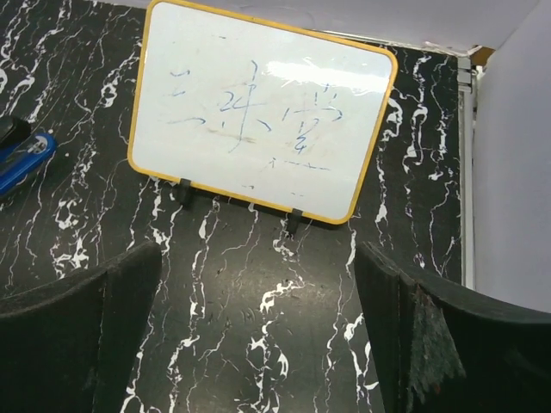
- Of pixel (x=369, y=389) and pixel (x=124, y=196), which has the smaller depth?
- pixel (x=369, y=389)
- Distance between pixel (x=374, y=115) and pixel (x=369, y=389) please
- roughly 32.0 cm
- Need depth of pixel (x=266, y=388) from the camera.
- roughly 38.9 cm
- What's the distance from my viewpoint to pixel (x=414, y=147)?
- roughly 49.8 cm
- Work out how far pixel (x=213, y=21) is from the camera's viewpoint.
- roughly 38.9 cm
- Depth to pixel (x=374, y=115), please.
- roughly 39.6 cm
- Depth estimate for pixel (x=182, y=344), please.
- roughly 40.1 cm
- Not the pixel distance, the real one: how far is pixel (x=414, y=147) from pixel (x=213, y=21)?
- roughly 32.3 cm
